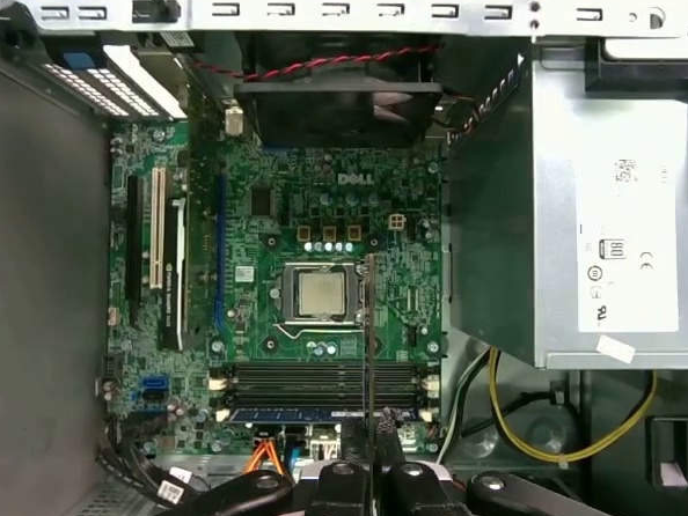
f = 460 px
farther from viewpoint pixel (166, 247) vs pixel (410, 225):
pixel (410, 225)
measured distance the blue stick near (320, 415) to pixel (166, 247):
15.5 cm
viewer distance to the blue stick near (320, 415):
31.9 cm
distance camera to pixel (651, 191):
19.8 cm
straight-line distance pixel (410, 225) to pixel (651, 191):
16.4 cm
viewer distance to pixel (140, 172):
33.7 cm
camera range to pixel (141, 406):
32.8 cm
pixel (410, 152) camera depth:
34.0 cm
